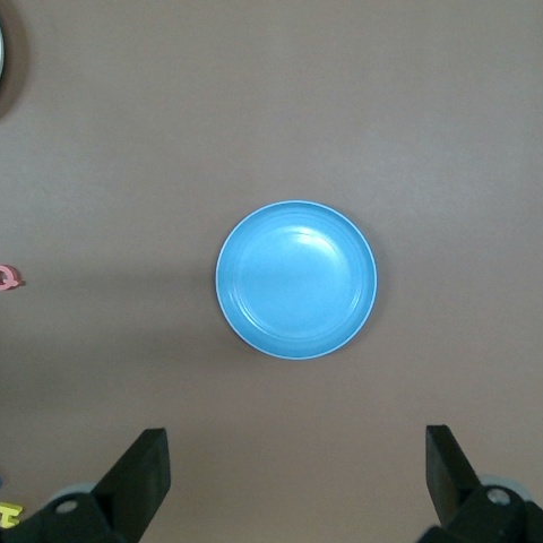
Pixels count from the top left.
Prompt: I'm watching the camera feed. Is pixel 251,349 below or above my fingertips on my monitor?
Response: Above.

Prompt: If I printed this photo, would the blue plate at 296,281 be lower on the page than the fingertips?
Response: Nope.

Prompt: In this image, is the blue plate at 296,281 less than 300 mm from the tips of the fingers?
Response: Nope.

